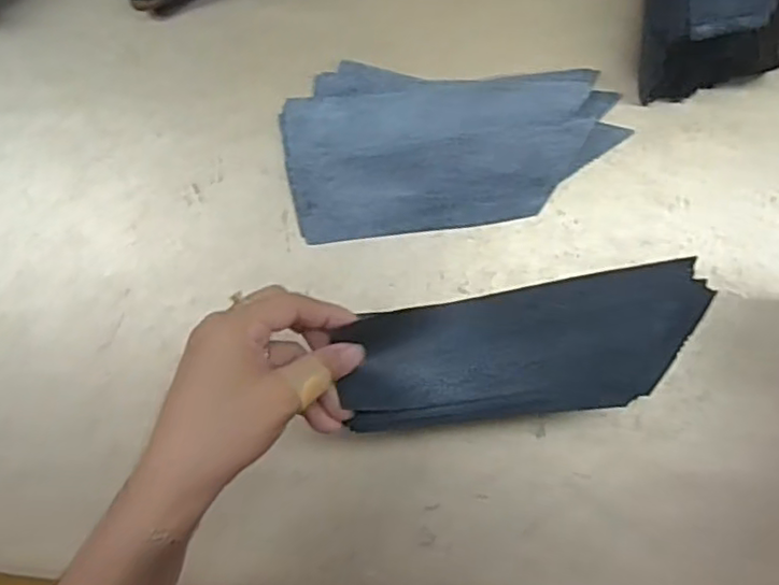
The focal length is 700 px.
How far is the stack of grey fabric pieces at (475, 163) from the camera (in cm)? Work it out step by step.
Edges: (285, 170), (631, 130)
Physical size ≈ 22.8 cm
Apparent size = sqrt((631 - 285)^2 + (170 - 130)^2) = 348 px
Distance from the camera = focal length * physical size / apparent size = 700 * 22.8 / 348 = 45.9 cm
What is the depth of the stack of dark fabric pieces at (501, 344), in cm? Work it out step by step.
Edges: (336, 386), (701, 320)
Physical size ≈ 20.2 cm
Apparent size = sqrt((701 - 336)^2 + (386 - 320)^2) = 371 px
Distance from the camera = focal length * physical size / apparent size = 700 * 20.2 / 371 = 38.1 cm
